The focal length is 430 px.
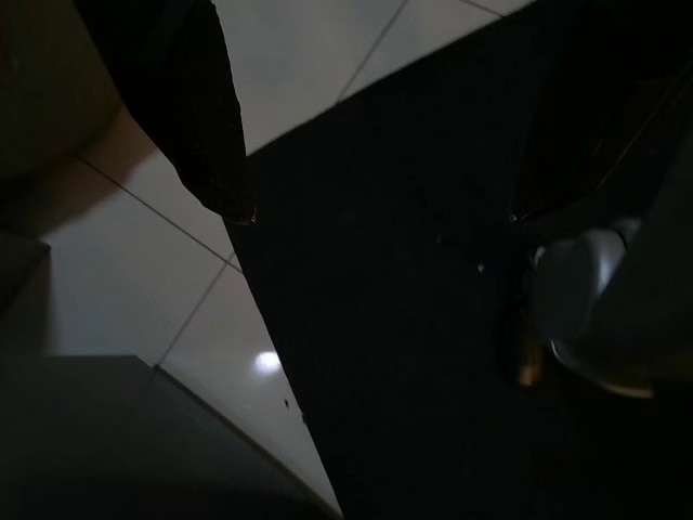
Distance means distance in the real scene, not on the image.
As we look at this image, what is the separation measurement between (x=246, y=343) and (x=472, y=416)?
0.38 m

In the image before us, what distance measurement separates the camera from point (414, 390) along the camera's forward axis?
679 mm

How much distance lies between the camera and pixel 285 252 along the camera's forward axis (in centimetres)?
75.8

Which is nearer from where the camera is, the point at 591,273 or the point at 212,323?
the point at 591,273

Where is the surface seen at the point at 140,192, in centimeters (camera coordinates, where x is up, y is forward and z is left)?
(14.4, 81.7, 39.6)

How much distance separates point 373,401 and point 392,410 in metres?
0.03

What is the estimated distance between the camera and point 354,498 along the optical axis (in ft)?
2.22

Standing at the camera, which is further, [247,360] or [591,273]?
[247,360]

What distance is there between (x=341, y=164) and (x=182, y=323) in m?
0.39

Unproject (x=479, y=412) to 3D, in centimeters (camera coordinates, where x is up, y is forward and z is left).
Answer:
(-21.9, 64.8, -19.9)

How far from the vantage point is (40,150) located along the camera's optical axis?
0.78 m

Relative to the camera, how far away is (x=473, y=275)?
67.9 cm

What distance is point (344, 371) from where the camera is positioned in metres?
0.71

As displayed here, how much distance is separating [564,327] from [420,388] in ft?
1.27

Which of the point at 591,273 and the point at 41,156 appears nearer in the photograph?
the point at 591,273

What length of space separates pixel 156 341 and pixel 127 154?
376 millimetres

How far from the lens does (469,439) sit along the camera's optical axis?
0.65 meters

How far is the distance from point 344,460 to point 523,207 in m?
0.67

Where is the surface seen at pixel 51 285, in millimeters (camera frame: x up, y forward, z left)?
(-35, 843, 587)

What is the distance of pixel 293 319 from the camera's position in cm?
74.3

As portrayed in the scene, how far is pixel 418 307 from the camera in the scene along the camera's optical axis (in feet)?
2.28
